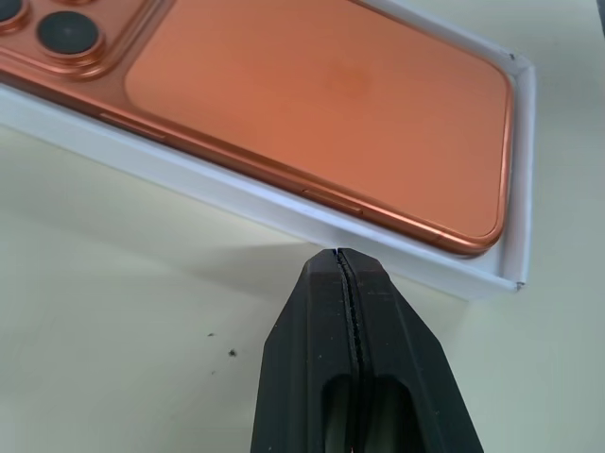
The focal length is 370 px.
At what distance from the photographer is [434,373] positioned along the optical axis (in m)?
0.058

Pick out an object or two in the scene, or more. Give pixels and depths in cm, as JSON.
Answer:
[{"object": "white box", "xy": [283, 212], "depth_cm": 9.9}]

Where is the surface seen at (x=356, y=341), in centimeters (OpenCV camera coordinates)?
(0.9, 1.9, 6.2)

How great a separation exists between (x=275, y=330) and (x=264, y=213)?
1.67 inches

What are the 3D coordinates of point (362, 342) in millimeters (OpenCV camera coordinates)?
(10, 19, 61)

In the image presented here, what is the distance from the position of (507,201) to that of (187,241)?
0.093 m

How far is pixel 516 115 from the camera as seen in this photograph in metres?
0.129

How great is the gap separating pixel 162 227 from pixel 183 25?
0.058m

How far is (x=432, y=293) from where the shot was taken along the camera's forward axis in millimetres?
111

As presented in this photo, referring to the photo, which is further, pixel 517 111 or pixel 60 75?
pixel 517 111

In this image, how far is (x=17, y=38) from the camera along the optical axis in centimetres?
9.3

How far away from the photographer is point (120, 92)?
0.313 feet

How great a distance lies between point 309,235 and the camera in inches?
4.10

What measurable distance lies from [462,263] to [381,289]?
0.039 m

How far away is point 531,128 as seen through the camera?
4.98 inches

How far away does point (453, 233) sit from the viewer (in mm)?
98

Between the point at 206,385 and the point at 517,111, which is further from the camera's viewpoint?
the point at 517,111
